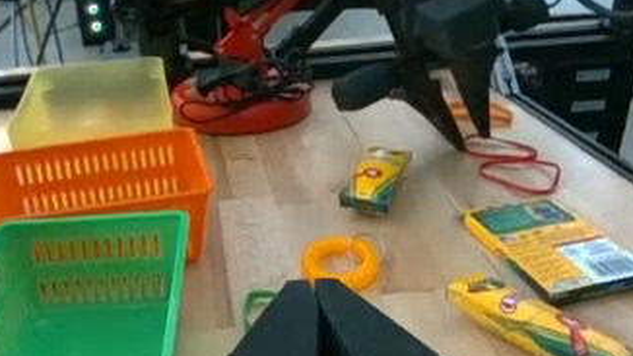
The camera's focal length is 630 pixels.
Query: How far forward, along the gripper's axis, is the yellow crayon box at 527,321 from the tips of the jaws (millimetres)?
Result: About 178 mm
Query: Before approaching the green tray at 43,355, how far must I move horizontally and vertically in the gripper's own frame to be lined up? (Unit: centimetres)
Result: 12.9 cm left, 14.6 cm down
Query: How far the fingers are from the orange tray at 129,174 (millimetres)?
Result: About 385 mm
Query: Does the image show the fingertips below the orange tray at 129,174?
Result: Yes
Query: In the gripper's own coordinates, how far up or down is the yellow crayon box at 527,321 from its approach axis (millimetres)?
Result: 113 mm down
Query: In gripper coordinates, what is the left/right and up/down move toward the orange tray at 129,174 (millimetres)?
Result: 109 mm left, 94 mm down
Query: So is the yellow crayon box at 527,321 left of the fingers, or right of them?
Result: Right
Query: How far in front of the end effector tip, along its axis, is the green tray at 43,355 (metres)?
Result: About 0.197 m
